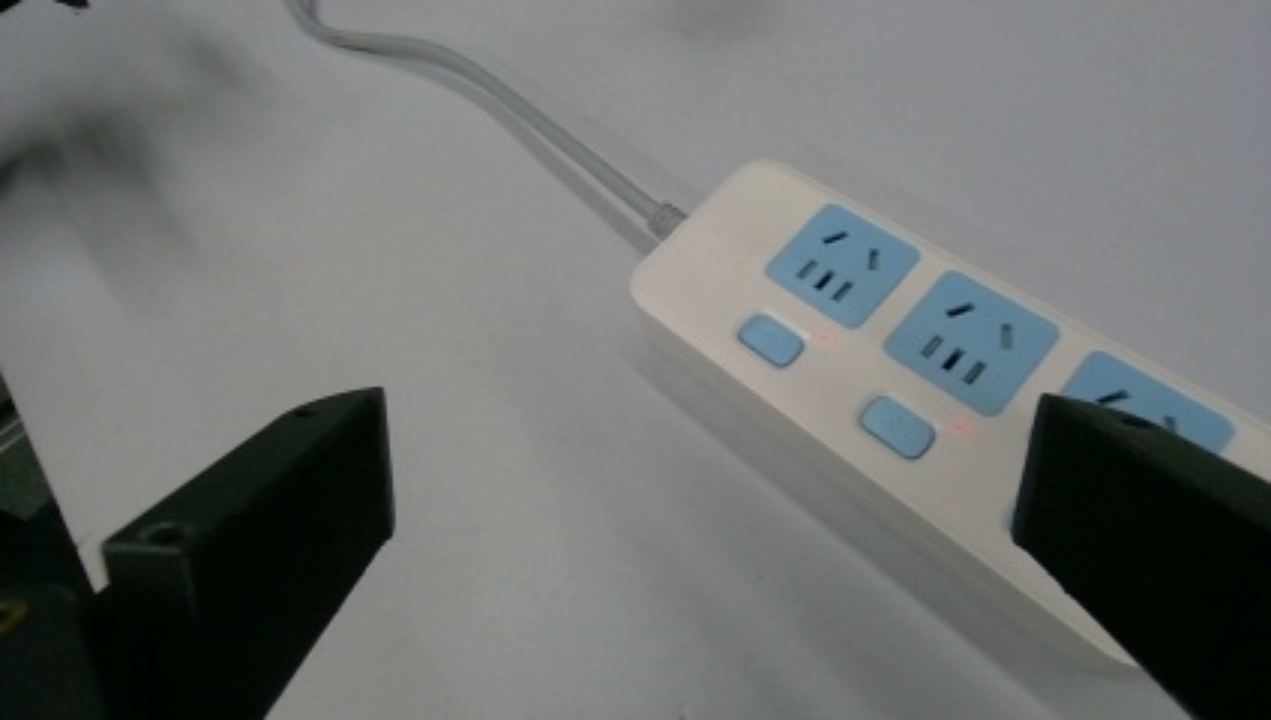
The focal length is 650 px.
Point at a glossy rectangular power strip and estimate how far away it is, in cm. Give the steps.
Location: (876, 349)
Edge pixels: (869, 505), (1007, 288)
Size in the image = sqrt((1007 - 869)**2 + (505 - 288)**2) = 257 px
Real size ~ 7.2 cm
Distance from the camera = focal length * real size / size in the image = 650 * 7.2 / 257 = 18.2 cm
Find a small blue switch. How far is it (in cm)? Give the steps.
Location: (888, 421)
Edge pixels: (868, 405), (926, 448)
Size in the image = sqrt((926 - 868)**2 + (448 - 405)**2) = 72 px
Real size ~ 1.8 cm
Distance from the camera = focal length * real size / size in the image = 650 * 1.8 / 72 = 16.2 cm
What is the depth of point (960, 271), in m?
0.185
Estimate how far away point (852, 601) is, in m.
0.178
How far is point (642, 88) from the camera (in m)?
0.285
